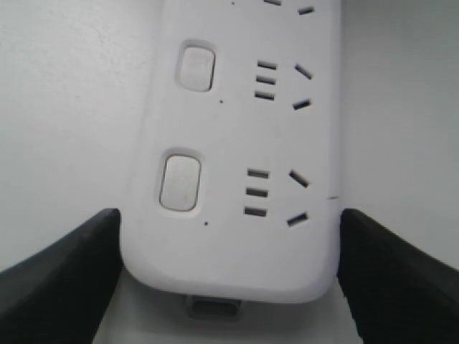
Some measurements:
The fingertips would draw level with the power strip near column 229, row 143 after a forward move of 1 centimetre.
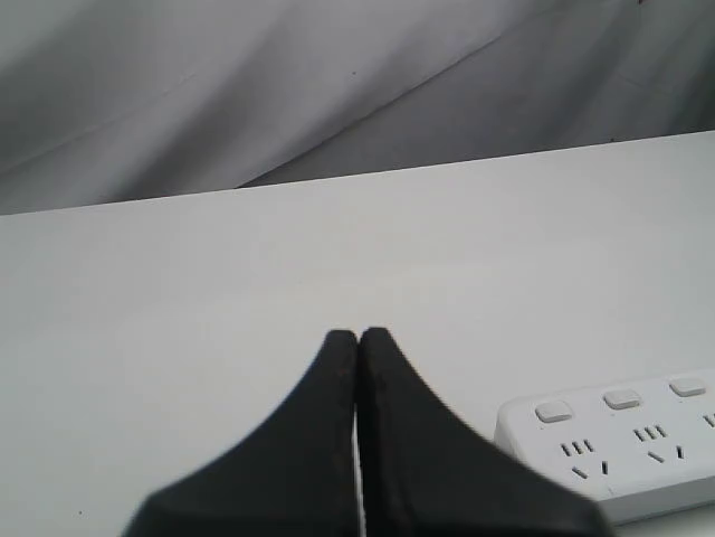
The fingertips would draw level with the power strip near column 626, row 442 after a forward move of 13 centimetres.
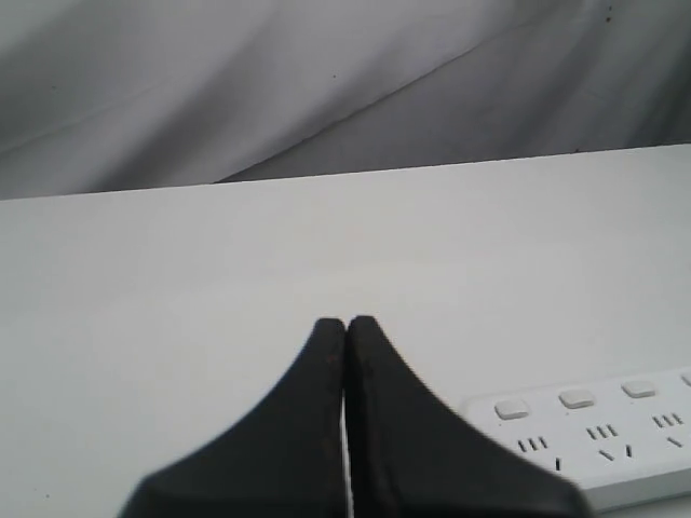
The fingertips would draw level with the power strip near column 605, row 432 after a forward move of 14 centimetres.
